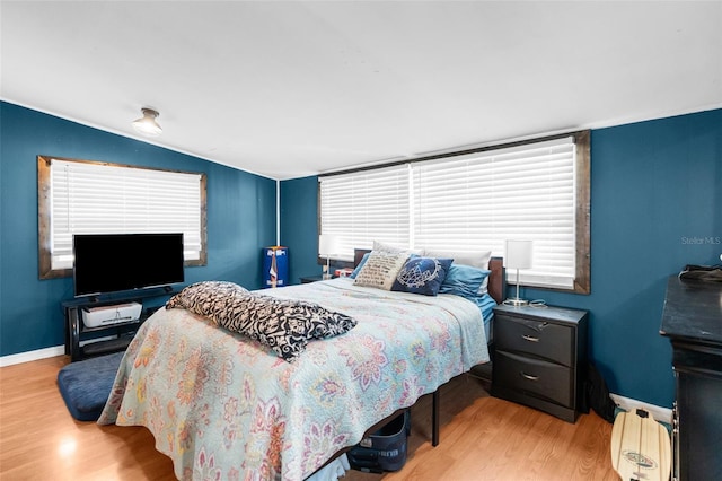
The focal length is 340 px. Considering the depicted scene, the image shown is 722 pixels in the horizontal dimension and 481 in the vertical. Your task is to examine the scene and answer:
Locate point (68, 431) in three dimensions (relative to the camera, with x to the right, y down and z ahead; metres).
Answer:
(-1.92, 1.25, 2.21)

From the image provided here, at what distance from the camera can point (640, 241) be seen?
98.0 inches

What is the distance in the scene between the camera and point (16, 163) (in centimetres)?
334

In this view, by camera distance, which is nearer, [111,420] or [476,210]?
[111,420]

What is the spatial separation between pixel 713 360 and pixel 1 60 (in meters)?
4.28

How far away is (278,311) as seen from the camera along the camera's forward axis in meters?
1.61

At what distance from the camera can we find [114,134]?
3932mm

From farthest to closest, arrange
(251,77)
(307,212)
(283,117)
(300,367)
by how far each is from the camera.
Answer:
(307,212) → (283,117) → (251,77) → (300,367)

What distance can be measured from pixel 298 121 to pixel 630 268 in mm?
2966

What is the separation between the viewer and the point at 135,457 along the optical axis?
6.45 feet

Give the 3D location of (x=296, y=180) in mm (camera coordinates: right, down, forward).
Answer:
(-1028, -957, 5348)

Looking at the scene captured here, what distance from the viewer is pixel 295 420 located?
1255 mm

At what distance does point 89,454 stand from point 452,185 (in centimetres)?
351

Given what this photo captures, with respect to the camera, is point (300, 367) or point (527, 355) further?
point (527, 355)

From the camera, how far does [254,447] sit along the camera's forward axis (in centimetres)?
123

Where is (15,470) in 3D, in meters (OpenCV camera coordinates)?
(-1.89, 1.26, 1.85)

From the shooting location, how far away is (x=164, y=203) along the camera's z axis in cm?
433

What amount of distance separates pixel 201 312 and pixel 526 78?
240 centimetres

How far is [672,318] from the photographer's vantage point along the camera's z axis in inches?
41.4

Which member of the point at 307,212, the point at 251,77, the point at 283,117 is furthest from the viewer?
the point at 307,212

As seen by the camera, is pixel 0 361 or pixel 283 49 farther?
pixel 0 361

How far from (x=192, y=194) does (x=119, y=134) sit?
1.03 m

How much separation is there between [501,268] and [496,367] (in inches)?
33.2
